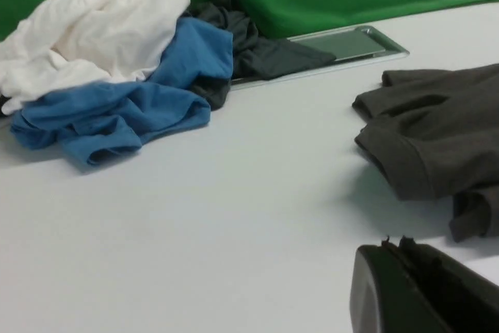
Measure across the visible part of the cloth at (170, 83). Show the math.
True size ≈ 20.9 cm
Endpoints: (61, 144), (232, 50)
Size in the image = √((232 − 61)² + (144 − 50)²) = 195 px
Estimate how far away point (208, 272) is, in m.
0.317
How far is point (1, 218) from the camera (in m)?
0.395
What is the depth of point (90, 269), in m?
0.333
